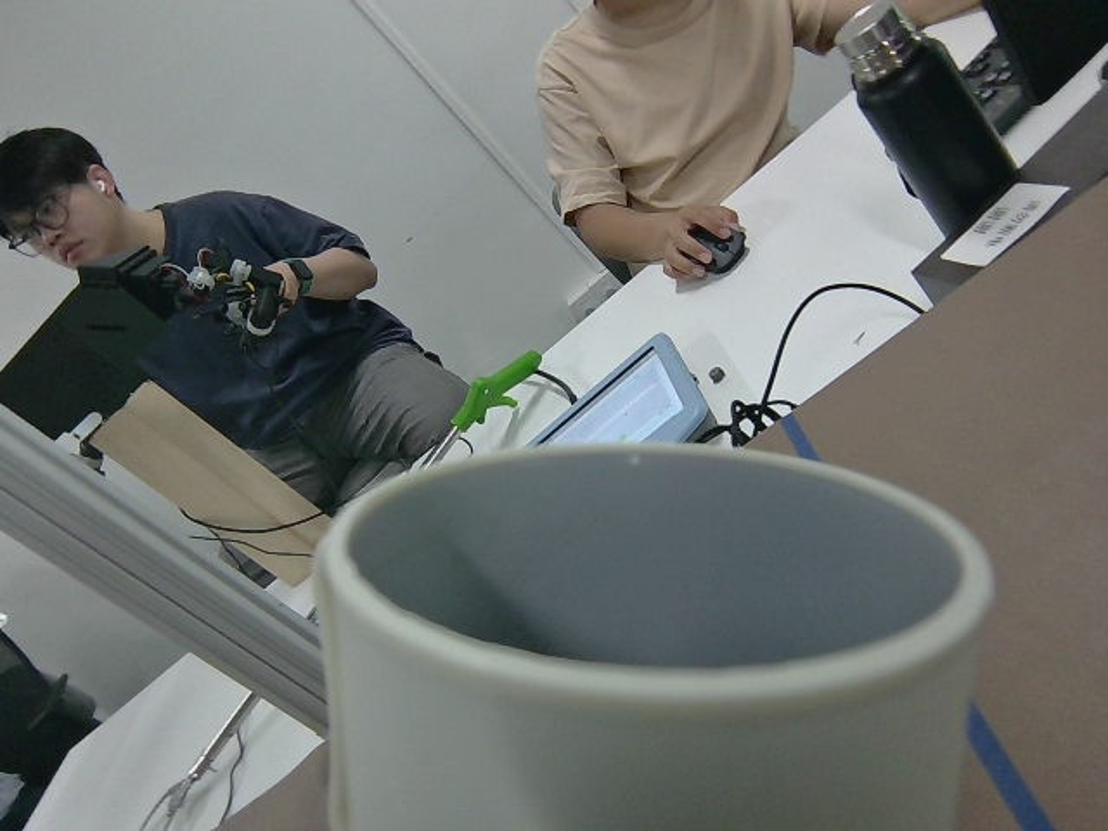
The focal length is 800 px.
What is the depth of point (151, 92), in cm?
206.7
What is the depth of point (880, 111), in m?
0.600
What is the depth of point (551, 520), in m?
0.143
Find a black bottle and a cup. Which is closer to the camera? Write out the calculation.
Black bottle: pixel (918, 103), depth ≈ 58.4 cm
Cup: pixel (620, 636), depth ≈ 14.8 cm
Compare the depths: 14.8 < 58.4
Answer: cup
